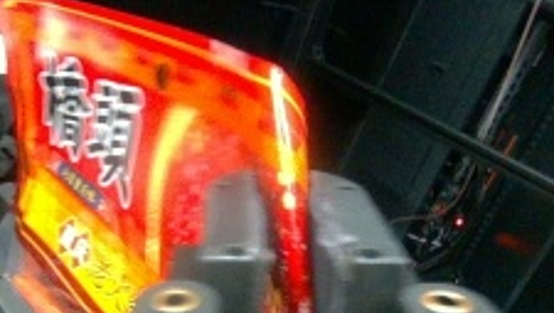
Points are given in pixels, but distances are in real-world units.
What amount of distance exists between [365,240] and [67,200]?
122 mm

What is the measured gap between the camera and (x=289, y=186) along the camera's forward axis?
0.094 m

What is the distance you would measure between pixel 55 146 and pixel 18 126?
2.2 cm

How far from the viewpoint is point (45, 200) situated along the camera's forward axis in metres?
0.177

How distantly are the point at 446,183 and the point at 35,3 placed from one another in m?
2.005

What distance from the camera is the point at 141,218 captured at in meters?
0.151

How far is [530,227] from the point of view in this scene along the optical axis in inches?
70.97

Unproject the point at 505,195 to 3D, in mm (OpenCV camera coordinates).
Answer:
(884, 158, 2167)

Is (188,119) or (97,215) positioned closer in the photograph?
(188,119)

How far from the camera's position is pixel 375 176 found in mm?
1728

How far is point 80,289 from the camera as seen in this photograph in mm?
168

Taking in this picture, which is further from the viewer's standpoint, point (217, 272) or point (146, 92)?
point (146, 92)

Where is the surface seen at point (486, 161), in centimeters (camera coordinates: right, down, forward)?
(45.7, 1.4, 123.0)

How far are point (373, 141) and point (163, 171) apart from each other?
5.267 feet

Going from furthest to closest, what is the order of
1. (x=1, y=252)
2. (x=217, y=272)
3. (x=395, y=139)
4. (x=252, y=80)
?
(x=395, y=139), (x=1, y=252), (x=252, y=80), (x=217, y=272)

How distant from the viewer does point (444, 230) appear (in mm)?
2096

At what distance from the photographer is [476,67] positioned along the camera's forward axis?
1.612 metres

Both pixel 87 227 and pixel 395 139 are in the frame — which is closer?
pixel 87 227

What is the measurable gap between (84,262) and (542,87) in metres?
2.085

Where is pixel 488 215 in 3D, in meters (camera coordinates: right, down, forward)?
(0.822, 0.236, 2.168)

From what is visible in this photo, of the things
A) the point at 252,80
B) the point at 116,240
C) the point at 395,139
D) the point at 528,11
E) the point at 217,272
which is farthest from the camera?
the point at 395,139

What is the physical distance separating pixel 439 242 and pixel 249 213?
2.113 meters

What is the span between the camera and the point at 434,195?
191.5 centimetres
